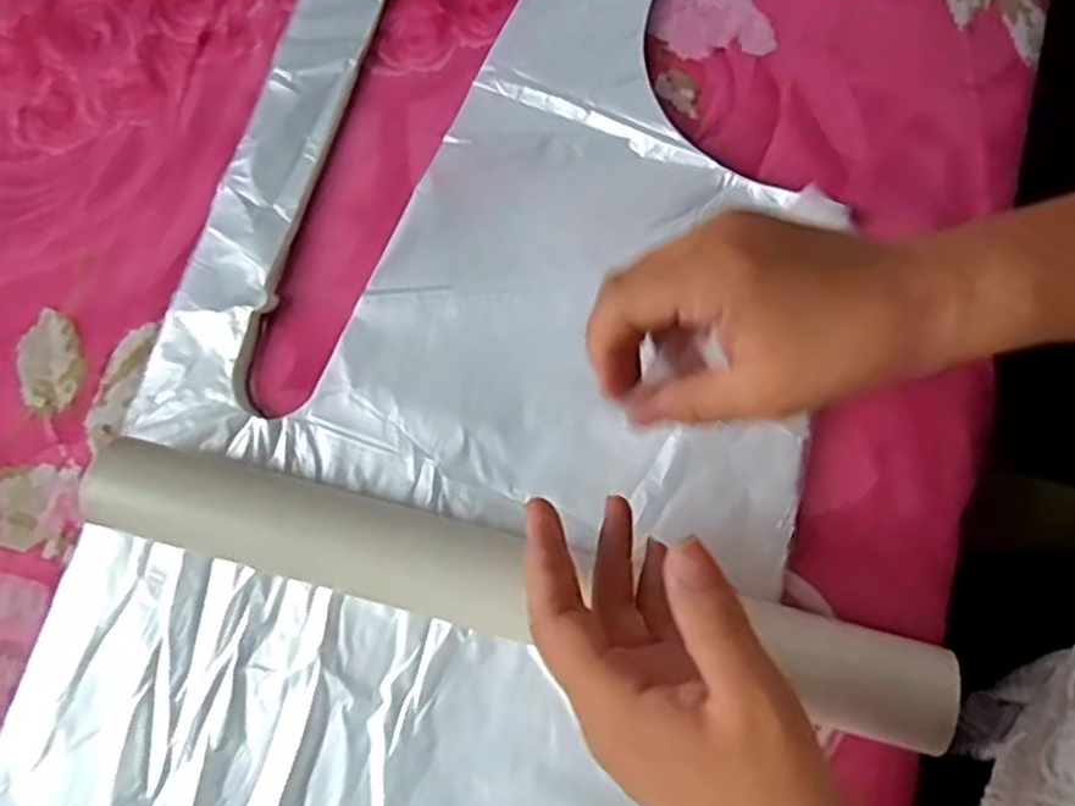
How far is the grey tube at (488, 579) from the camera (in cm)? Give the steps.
Edge pixels: (88, 479), (959, 707)
Physical size ≈ 37.4 cm
Apparent size = √((959 − 88)² + (707 − 479)²) = 900 px
Focal length ≈ 840 px
Distance = focal length × physical size / apparent size = 840 × 37.4 / 900 = 34.9 cm
